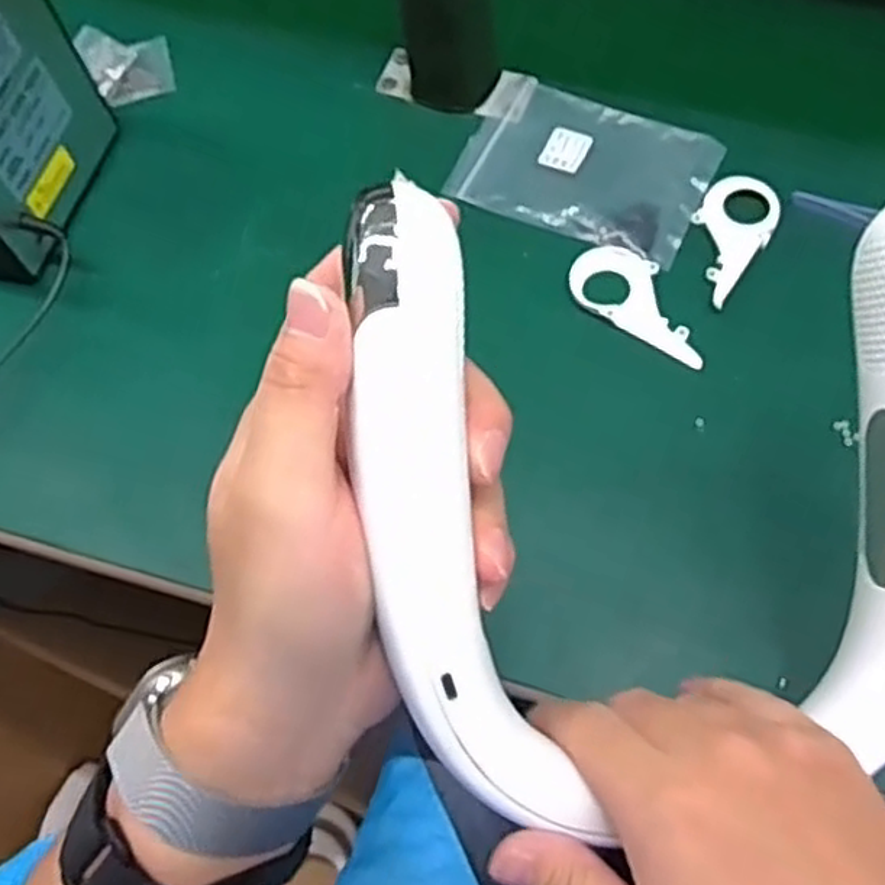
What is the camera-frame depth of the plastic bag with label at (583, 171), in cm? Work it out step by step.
Edges: (475, 133), (698, 208)
Physical size parallel to the image plane ~ 14.6 cm
Size in pixels = sqrt((698 - 475)**2 + (208 - 133)**2) = 235 px
Focal length ~ 920 px
Distance = focal length * physical size / size in pixels = 920 * 14.6 / 235 = 57.2 cm
